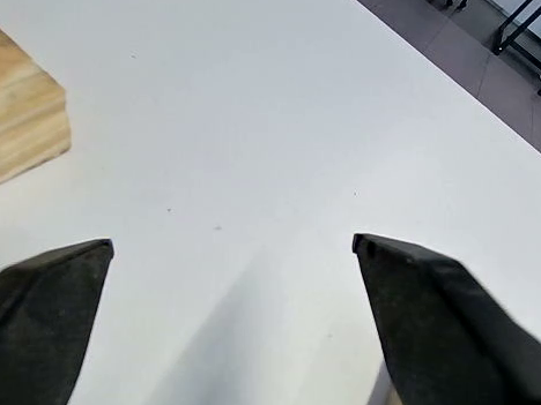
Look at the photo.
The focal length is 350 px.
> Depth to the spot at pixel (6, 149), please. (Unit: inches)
The estimated depth of the spot at pixel (6, 149) from the camera is 4 in.
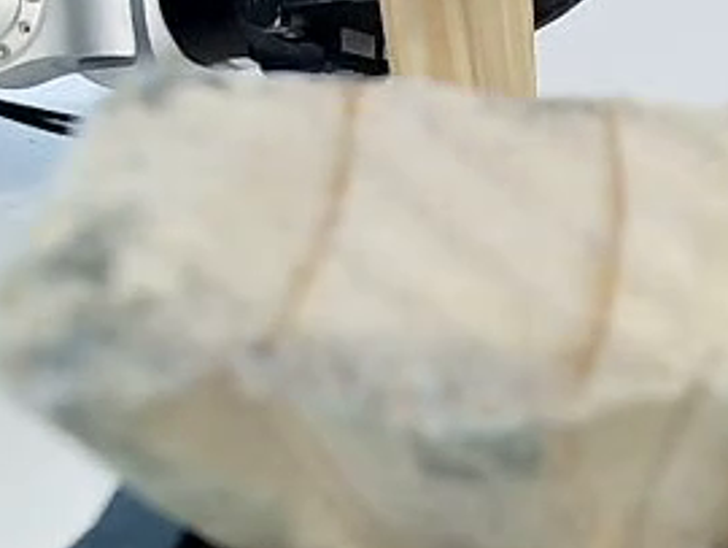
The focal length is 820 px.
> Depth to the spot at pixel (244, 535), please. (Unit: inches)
The estimated depth of the spot at pixel (244, 535) from the camera is 3 in.
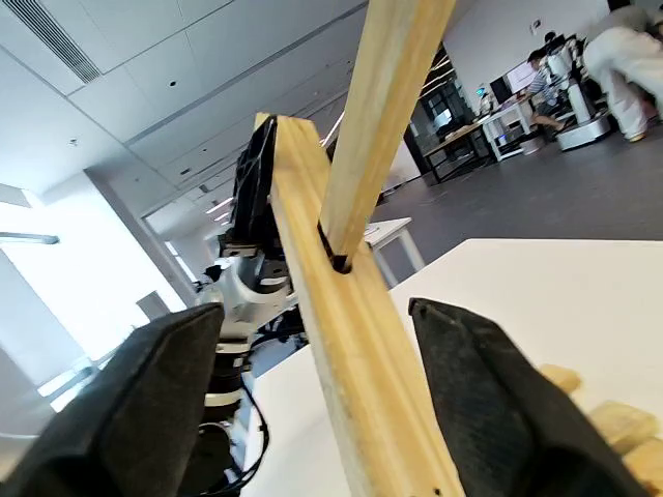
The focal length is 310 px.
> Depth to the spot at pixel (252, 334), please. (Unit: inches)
The estimated depth of the spot at pixel (252, 334) from the camera is 13 in.
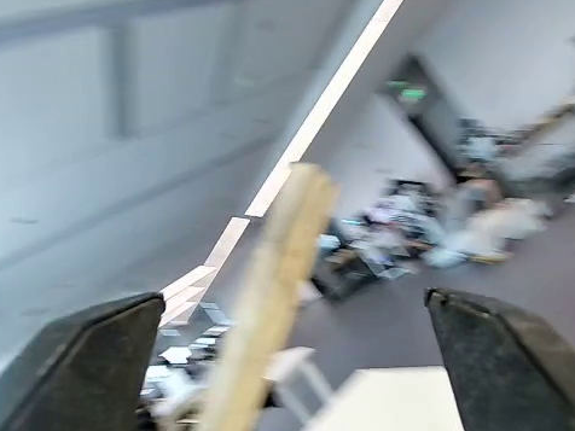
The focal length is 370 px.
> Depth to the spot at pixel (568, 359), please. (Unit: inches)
The estimated depth of the spot at pixel (568, 359) from the camera is 2 in.
